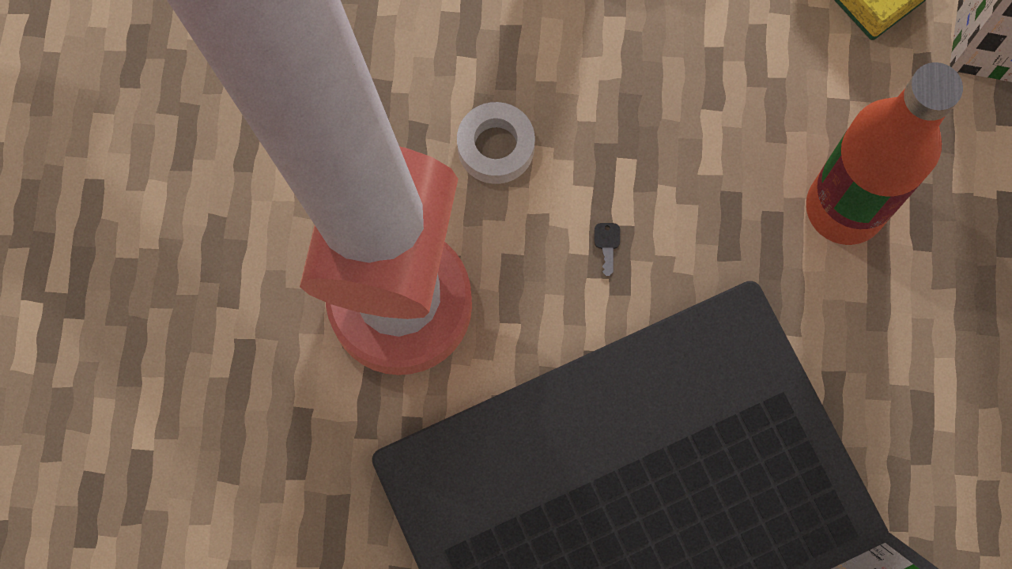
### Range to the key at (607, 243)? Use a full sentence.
In this image, the depth of the key at (607, 243) is roughly 1.055 m.

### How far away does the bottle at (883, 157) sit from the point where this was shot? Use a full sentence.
The bottle at (883, 157) sits 0.908 m from the camera.

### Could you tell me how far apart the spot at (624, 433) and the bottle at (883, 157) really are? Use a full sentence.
The distance separating the spot at (624, 433) and the bottle at (883, 157) is roughly 0.262 m.

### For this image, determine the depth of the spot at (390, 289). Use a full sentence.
The depth at the spot at (390, 289) is 0.820 m.

